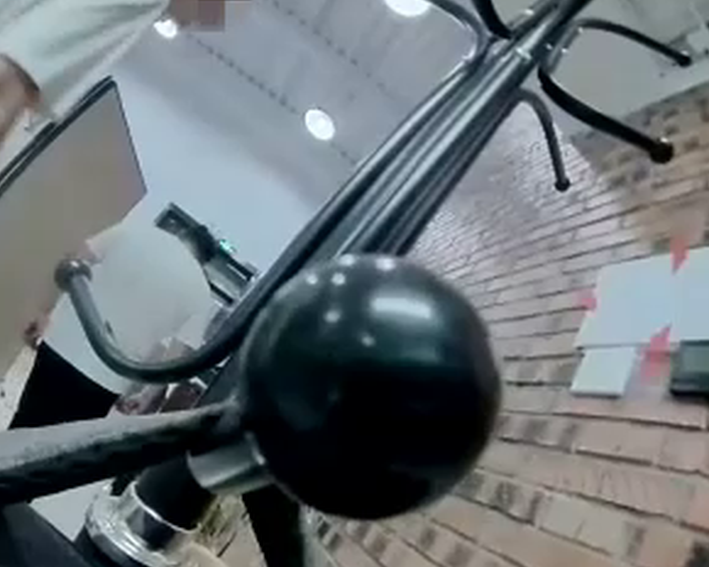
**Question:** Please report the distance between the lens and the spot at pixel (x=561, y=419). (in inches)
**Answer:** 21.0 in

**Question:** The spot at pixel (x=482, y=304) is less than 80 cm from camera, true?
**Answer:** Nope

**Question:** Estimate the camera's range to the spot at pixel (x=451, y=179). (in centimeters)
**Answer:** 22.7 cm

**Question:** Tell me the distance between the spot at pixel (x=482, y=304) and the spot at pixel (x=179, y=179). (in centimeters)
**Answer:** 523.5 cm

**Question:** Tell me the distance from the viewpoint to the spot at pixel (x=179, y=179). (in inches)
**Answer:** 202.2 in

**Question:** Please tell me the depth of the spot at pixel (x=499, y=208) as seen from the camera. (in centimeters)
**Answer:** 140.9 cm

